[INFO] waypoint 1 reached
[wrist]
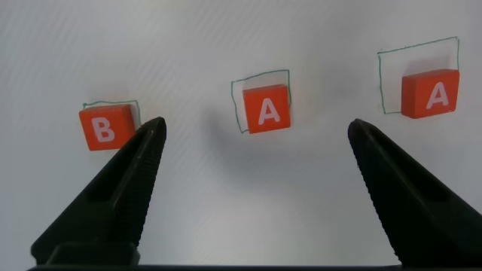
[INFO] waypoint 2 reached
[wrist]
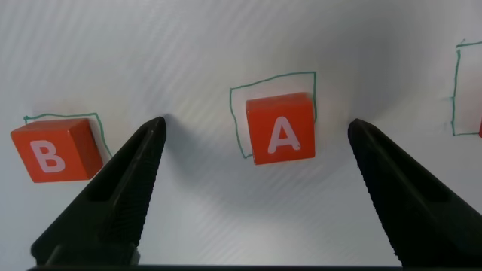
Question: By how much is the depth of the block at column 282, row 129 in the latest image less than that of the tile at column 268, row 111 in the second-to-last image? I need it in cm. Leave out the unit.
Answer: 5.6

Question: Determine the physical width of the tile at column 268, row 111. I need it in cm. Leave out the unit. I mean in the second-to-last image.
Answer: 2.9

